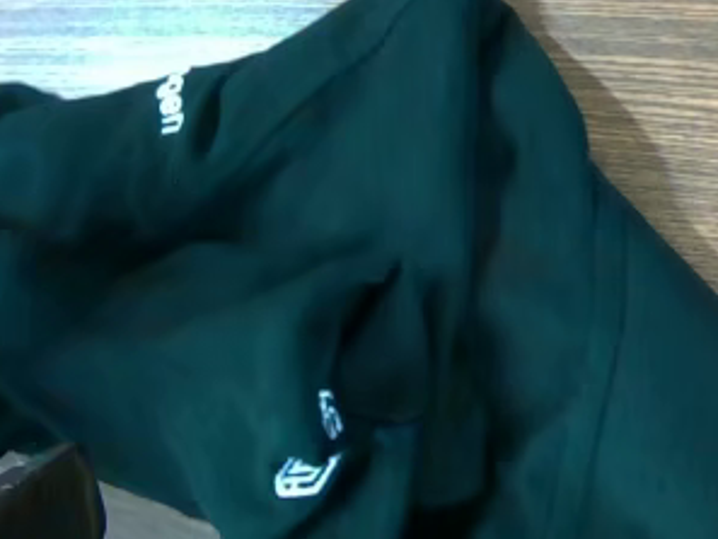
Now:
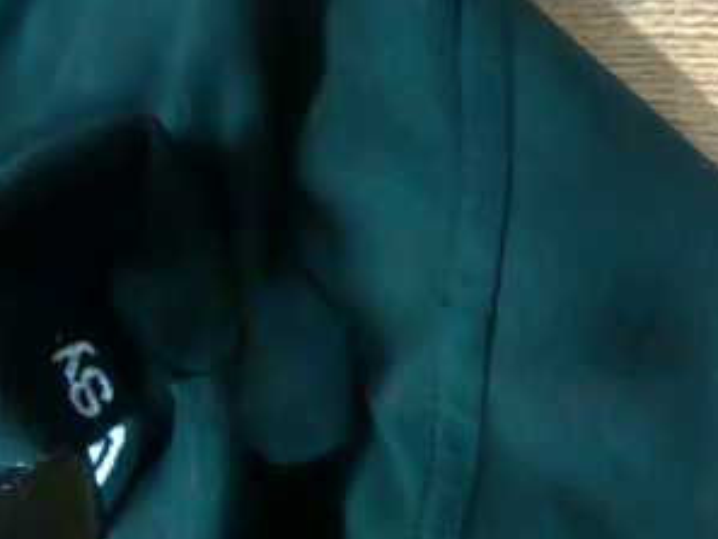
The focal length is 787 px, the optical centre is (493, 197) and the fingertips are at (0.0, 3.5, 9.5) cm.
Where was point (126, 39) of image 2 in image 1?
[364, 201]
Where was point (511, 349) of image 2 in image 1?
[615, 428]
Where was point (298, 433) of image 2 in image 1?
[445, 483]
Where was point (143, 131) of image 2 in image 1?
[400, 263]
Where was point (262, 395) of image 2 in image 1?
[432, 448]
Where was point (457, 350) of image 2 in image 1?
[580, 424]
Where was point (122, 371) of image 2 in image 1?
[350, 416]
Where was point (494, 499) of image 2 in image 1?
[594, 529]
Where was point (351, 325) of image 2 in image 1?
[492, 409]
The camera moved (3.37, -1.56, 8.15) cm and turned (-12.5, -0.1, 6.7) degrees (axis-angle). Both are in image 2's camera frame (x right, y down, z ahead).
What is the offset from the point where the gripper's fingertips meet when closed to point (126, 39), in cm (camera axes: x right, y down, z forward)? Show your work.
Match in image 1: (364, 201)
Lens distortion: small
With the camera's turn undone = (364, 201) rotated by (12.5, 0.1, -6.7) degrees = (354, 43)
Parallax in x = 354 - 126 = 228 px
Pixels from centre = 354 - 493 = -139 px
Depth = (focal length * move right - pixels from centre * move ahead) / parallax = (787 * 3.37 - (-139) * 8.15) / 228 = (2652.19 - (-1132.85)) / 228 = 3785.04 / 228 = 16.6 cm
Right of the camera = (x - centre x) * depth / focal length = (126 - 493) * 16.6 / 787 = -7.7 cm
Down from the camera = (y - centre y) * depth / focal length = (39 - 197) * 16.6 / 787 = -3.3 cm
Offset = (right, down, depth) - fingertips = (-7.7, -3.3, 16.6) - (0.0, 3.5, 9.5) = (-7.7, -6.8, 7.1) cm
If I closed now, would that point be between the fingertips? no
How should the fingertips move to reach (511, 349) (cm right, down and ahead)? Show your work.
Match in image 1: (615, 428)
Lens distortion: small
With the camera's turn undone = (615, 428) rotated by (12.5, 0.1, -6.7) degrees = (627, 235)
Parallax in x = 627 - 511 = 116 px
Pixels from centre = 627 - 493 = 134 px
Depth = (focal length * move right - pixels from centre * move ahead) / parallax = (787 * 3.37 - 134 * 8.15) / 116 = (2652.19 - 1092.1) / 116 = 1560.09 / 116 = 13.4 cm
Right of the camera = (x - centre x) * depth / focal length = (511 - 493) * 13.4 / 787 = 0.3 cm
Down from the camera = (y - centre y) * depth / focal length = (349 - 197) * 13.4 / 787 = 2.6 cm
Offset = (right, down, depth) - fingertips = (0.3, 2.6, 13.4) - (0.0, 3.5, 9.5) = (0.3, -0.9, 3.9) cm
If I closed now, would that point be between the fingertips? no
